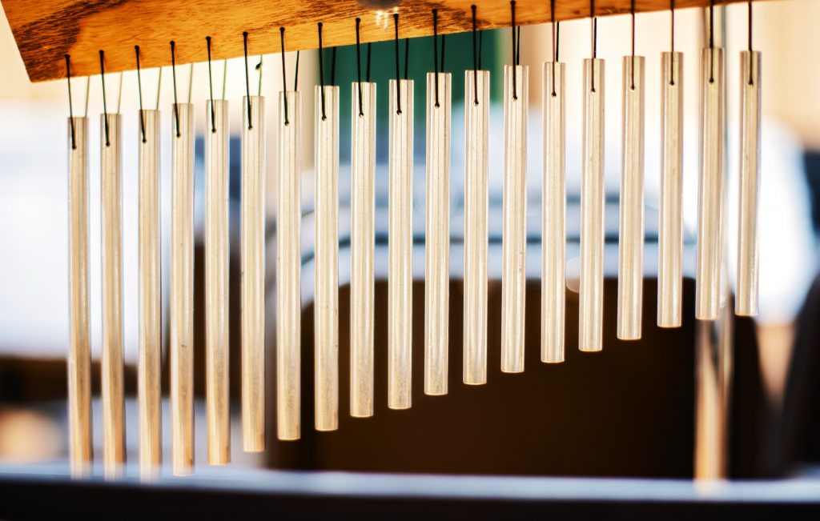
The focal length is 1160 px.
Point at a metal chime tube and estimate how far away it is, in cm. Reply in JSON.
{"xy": [180, 293], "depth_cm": 50.1}
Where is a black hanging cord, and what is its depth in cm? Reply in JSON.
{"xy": [359, 66], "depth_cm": 48.6}
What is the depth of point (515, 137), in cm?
49.2
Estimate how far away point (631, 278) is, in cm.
49.6
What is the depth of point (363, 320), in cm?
49.7
